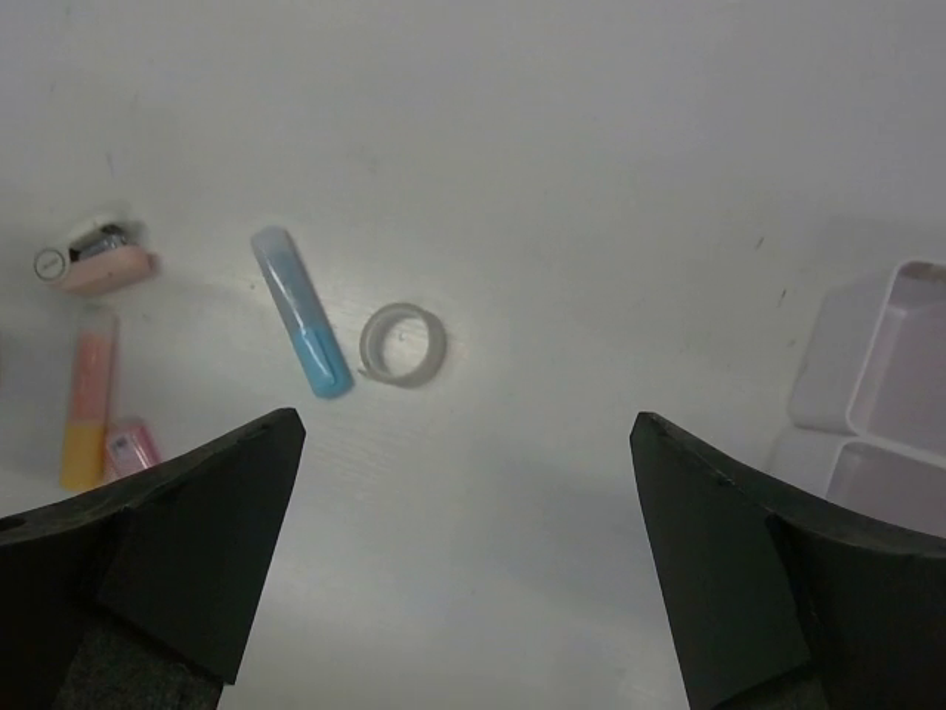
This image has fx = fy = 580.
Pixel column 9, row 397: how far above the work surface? 0.0 cm
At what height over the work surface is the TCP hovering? 22.1 cm
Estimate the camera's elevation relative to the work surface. 37.0 cm
